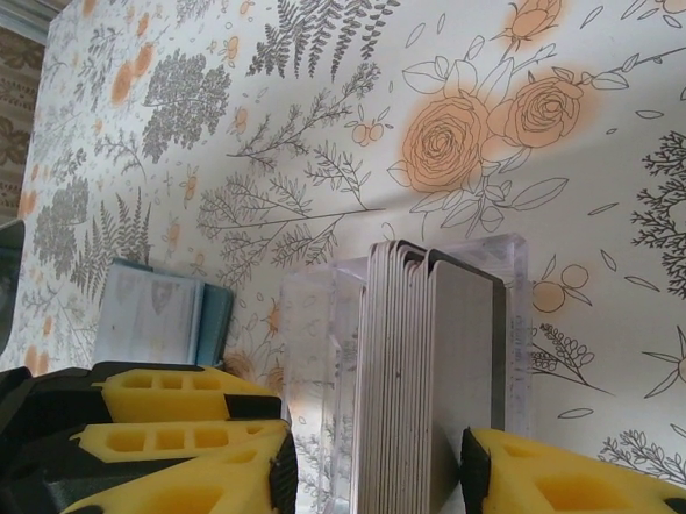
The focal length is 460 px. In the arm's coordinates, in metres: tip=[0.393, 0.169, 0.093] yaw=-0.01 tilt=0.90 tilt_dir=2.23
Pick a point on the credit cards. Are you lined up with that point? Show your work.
Credit cards: pixel (436, 384)
Going straight down, the gripper lands at: (410, 445)
Gap right in the picture ~ 0.007 m
Gap up in the picture ~ 0.013 m
Picture right, in the arm's axes = (cos(yaw), sin(yaw)) = (cos(-0.01), sin(-0.01)) = (1.000, -0.010)
Picture up, in the arm's axes = (-sin(yaw), cos(yaw)) = (0.010, 1.000)
Move = gap right * picture right + gap up * picture up = 0.007 * (1.000, -0.010) + 0.013 * (0.010, 1.000) = (0.007, 0.013) m
Target = tip + move = (0.393, 0.169) + (0.007, 0.013) = (0.400, 0.182) m
Distance to move = sqrt(0.007**2 + 0.013**2) = 0.015 m
Lined up (within 0.02 m)? 0.015 < 0.02, so yes
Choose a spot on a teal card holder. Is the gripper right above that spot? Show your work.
Teal card holder: pixel (163, 313)
Going straight down, the gripper lands at: (410, 445)
Gap right in the picture ~ -0.221 m
Gap up in the picture ~ 0.059 m
Picture right, in the arm's axes = (cos(yaw), sin(yaw)) = (cos(-0.01), sin(-0.01)) = (1.000, -0.010)
Picture up, in the arm's axes = (-sin(yaw), cos(yaw)) = (0.010, 1.000)
Move = gap right * picture right + gap up * picture up = -0.221 * (1.000, -0.010) + 0.059 * (0.010, 1.000) = (-0.220, 0.061) m
Target = tip + move = (0.393, 0.169) + (-0.220, 0.061) = (0.173, 0.230) m
Distance to move = sqrt((-0.220)**2 + 0.061**2) = 0.228 m
Lined up (within 0.02 m)? 0.228 >= 0.02, so no
